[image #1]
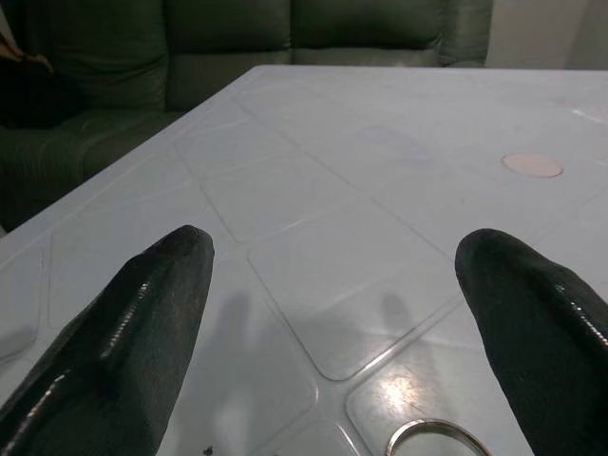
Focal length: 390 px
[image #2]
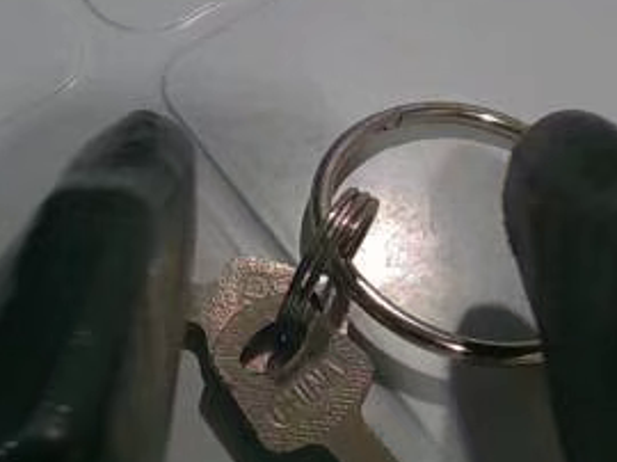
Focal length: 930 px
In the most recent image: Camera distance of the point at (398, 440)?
That's 4.1 inches.
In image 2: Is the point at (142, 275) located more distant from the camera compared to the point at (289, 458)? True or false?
false
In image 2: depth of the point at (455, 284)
The depth is 4.6 inches.
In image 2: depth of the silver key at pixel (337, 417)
I'd estimate 3.9 inches.
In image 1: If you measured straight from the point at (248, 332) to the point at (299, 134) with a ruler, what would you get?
About 11.0 inches apart.
